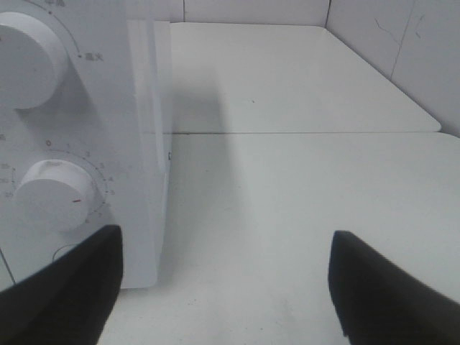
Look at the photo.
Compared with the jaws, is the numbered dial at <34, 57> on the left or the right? Left.
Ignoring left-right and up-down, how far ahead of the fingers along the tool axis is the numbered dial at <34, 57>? 0.051 metres.
